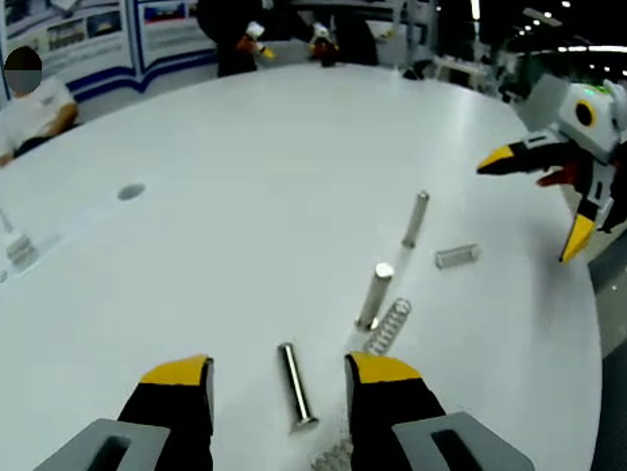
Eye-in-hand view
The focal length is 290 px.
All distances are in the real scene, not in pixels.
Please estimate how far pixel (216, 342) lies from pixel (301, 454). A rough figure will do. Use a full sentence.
The 3D distance between pixel (216, 342) and pixel (301, 454) comes to 10 cm.
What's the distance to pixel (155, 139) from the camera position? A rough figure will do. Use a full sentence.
The range from the camera to pixel (155, 139) is 47 cm.
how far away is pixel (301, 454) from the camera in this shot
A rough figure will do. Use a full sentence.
Pixel (301, 454) lies at roughly 13 cm from the camera.
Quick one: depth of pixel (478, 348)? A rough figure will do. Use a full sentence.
Seen from the camera, pixel (478, 348) lies at a depth of 19 cm.
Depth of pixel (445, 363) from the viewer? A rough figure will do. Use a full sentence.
Pixel (445, 363) is at a depth of 18 cm.
